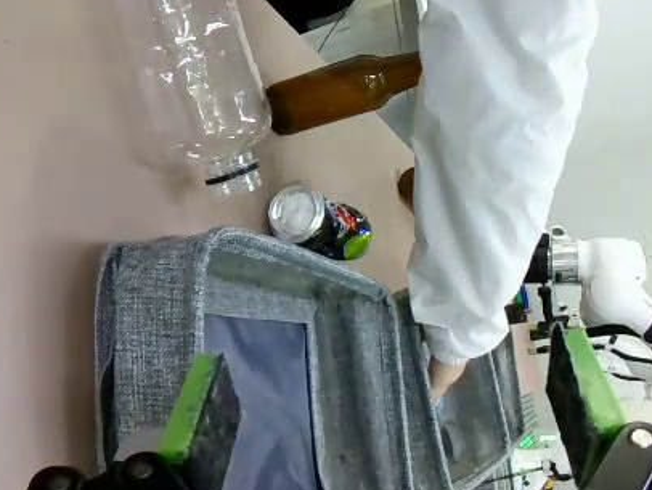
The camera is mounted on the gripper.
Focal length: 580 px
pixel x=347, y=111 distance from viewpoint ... 53.3 cm.
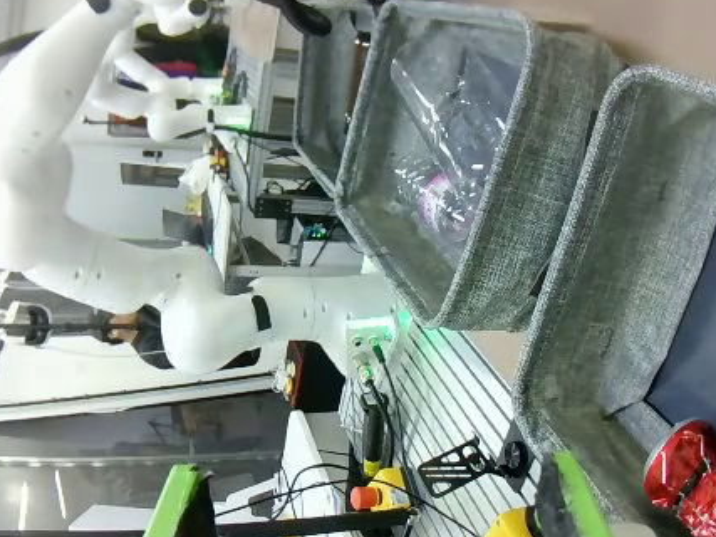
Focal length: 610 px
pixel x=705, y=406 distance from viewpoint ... 30.9 cm.
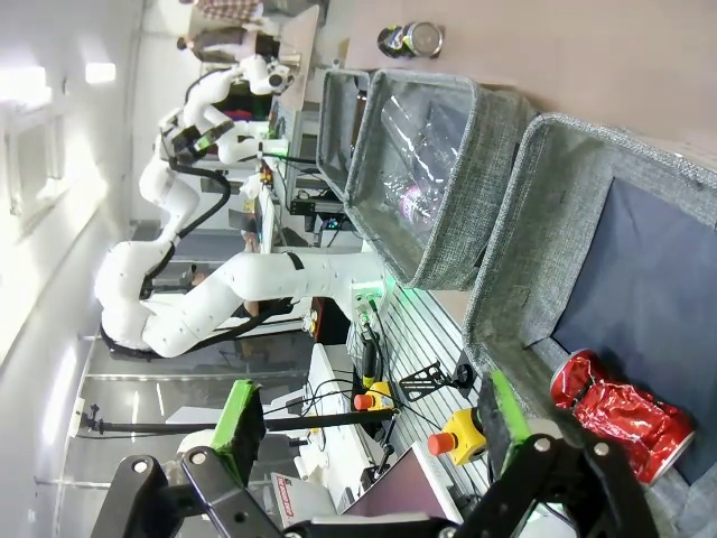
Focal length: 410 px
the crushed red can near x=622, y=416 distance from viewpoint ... 23.8 cm.
